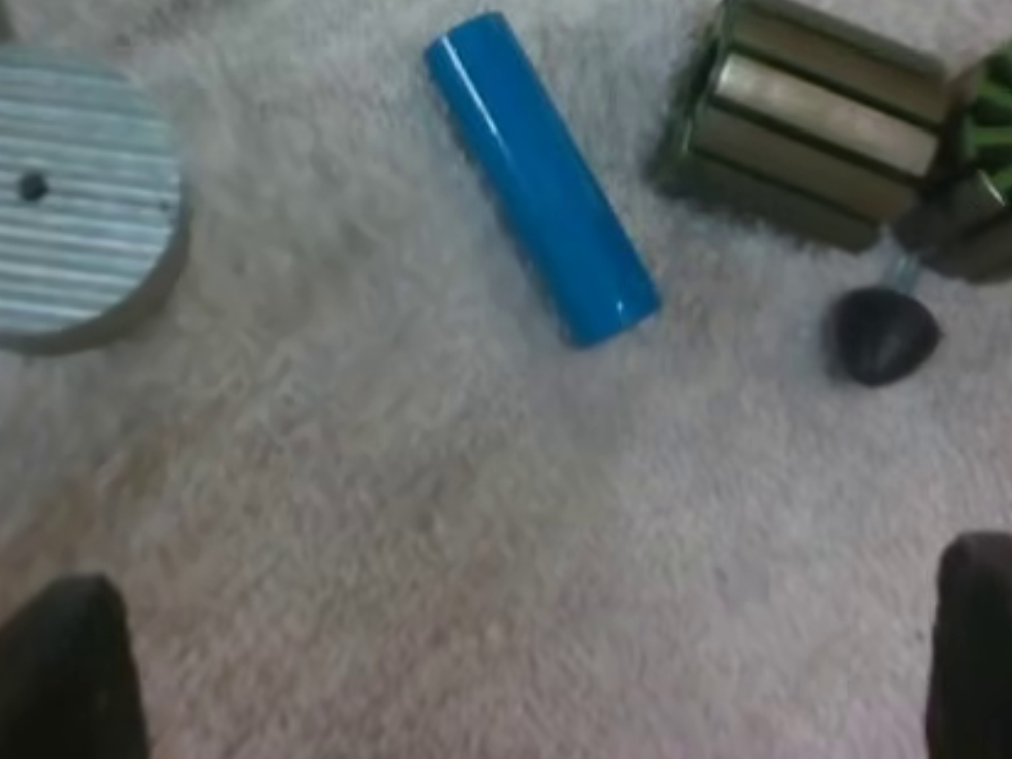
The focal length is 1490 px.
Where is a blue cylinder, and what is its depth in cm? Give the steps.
Position in the image: (544, 180)
Edge pixels: (455, 29), (622, 329)
Apparent span = sqrt((622 - 455)^2 + (329 - 29)^2) = 343 px
Physical span ≈ 6.4 cm
Distance = focal length * physical span / apparent span = 1490 * 6.4 / 343 = 27.8 cm
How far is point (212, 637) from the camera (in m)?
0.26
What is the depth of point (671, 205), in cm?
29.5
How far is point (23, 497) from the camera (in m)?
0.26
